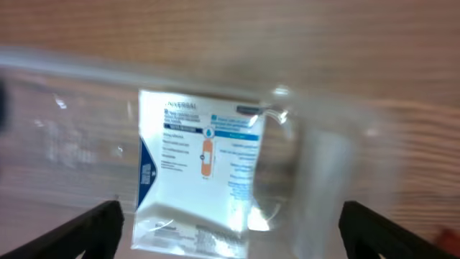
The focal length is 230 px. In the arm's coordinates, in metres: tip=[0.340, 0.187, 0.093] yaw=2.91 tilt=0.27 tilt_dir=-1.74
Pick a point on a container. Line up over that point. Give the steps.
Container: at (328, 164)
Spot straight below the gripper: (230, 151)
Offset right in the image ≈ 0.080 m
Offset up in the image ≈ -0.010 m
Image right, in the arm's axes = (cos(yaw), sin(yaw)) = (cos(2.91), sin(2.91)) = (-0.973, 0.230)
Image up, in the arm's axes = (-sin(yaw), cos(yaw)) = (-0.230, -0.973)
Move = offset right * image right + offset up * image up = 0.080 * (-0.973, 0.230) + (-0.010) * (-0.230, -0.973) = (-0.076, 0.028) m
Target = tip + move = (0.340, 0.187) + (-0.076, 0.028) = (0.264, 0.215) m
Distance to move = sqrt((-0.076)^2 + 0.028^2) = 0.081 m
Lined up before moving (within 0.02 m)? 0.081 >= 0.02, so no
